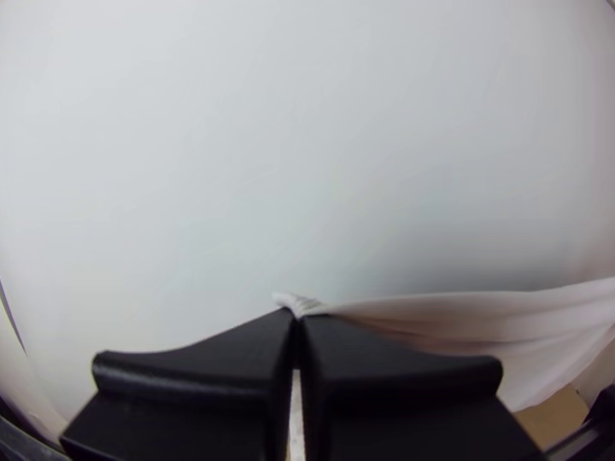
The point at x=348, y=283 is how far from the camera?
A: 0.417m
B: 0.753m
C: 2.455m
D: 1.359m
A
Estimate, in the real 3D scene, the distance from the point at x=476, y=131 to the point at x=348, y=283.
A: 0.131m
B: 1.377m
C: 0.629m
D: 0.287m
D
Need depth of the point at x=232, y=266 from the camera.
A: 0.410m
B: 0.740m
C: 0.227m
A
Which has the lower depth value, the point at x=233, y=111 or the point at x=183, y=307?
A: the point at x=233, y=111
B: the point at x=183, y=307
A
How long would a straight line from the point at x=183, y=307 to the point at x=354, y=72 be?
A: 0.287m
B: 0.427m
B
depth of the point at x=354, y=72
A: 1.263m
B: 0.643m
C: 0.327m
C
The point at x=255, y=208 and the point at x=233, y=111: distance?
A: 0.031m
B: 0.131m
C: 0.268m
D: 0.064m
B
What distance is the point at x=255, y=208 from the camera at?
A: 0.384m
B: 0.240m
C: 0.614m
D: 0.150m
A
